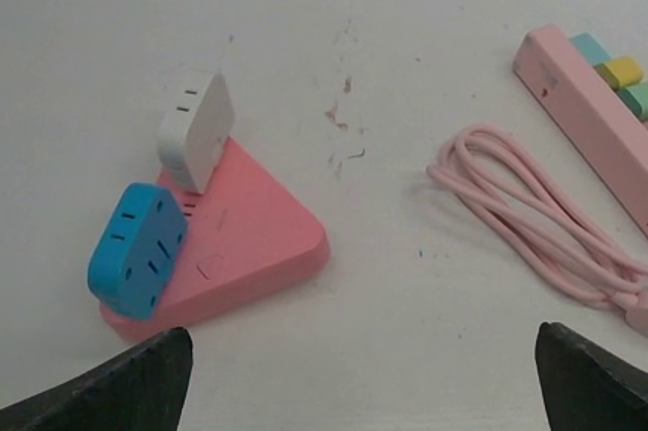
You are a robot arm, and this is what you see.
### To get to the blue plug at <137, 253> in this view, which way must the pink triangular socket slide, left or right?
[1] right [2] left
2

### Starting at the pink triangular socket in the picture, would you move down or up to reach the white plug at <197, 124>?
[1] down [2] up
2

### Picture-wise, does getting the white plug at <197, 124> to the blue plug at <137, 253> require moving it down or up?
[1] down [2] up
1

